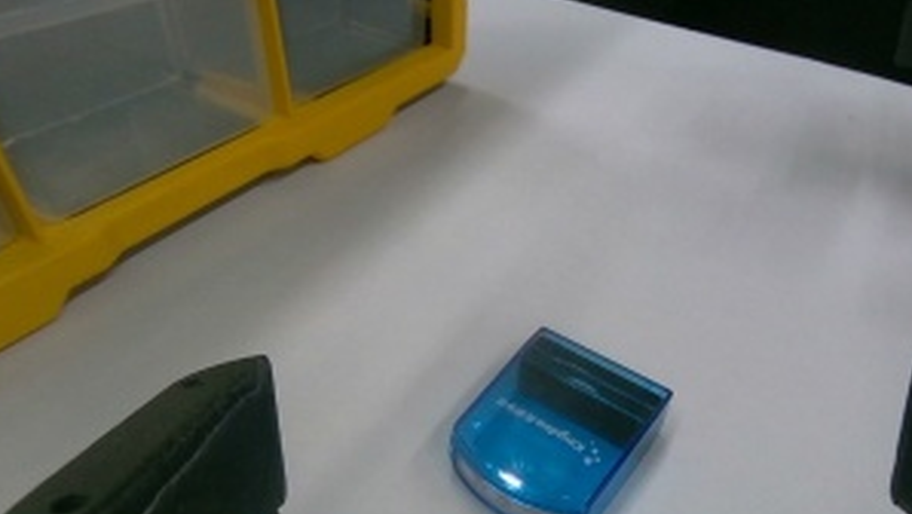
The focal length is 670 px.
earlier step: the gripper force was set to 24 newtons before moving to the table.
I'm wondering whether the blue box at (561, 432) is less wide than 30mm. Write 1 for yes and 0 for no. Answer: 0
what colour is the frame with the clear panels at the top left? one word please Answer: yellow
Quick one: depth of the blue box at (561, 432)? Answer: 199mm.
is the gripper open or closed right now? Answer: it's open, with its fingers spread wide apart.
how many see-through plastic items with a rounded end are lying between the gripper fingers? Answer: just one
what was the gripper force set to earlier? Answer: 24 newtons
